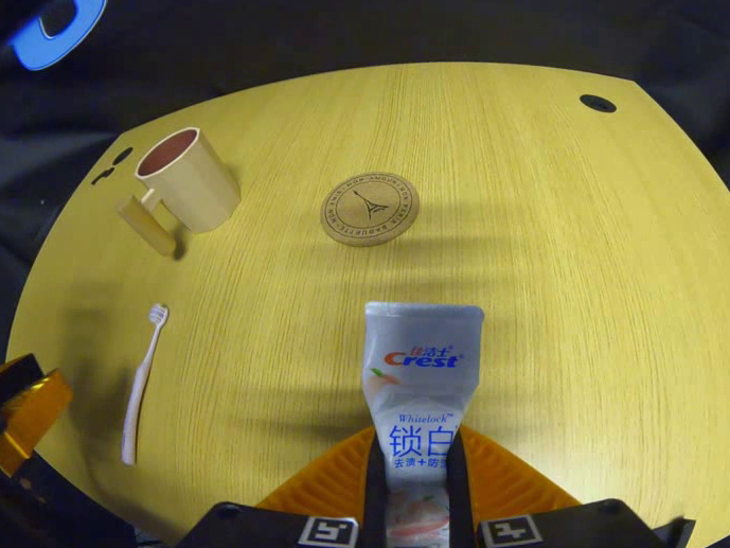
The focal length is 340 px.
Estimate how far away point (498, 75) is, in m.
0.422
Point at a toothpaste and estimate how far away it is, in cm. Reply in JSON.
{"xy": [421, 370], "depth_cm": 13.1}
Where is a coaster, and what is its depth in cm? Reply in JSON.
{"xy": [370, 209], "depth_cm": 30.0}
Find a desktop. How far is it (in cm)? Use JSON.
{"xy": [582, 317], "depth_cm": 23.7}
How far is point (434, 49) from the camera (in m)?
0.422
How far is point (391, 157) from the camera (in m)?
0.339
